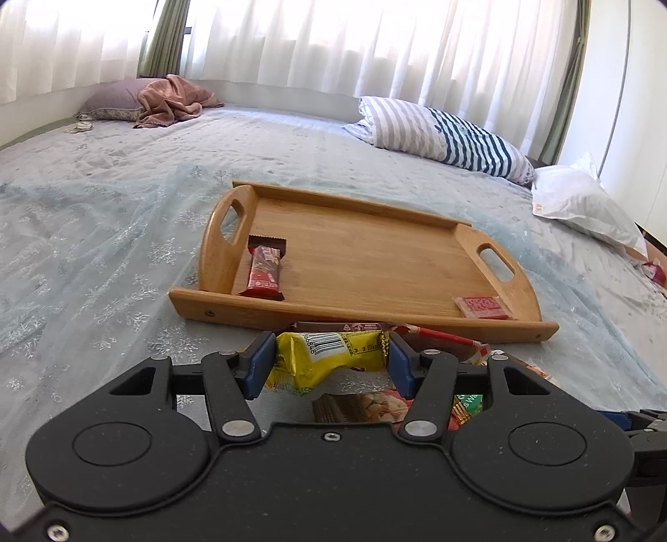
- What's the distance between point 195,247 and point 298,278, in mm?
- It's about 110 mm.
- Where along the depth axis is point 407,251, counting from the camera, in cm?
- Looks like 37.6 cm.
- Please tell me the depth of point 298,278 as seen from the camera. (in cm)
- That's 28.4 cm.
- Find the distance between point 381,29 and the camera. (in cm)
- Looks like 126.0 cm.
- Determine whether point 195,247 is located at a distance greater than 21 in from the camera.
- nope
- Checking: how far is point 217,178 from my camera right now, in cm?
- Point 217,178 sits about 41.6 cm away.
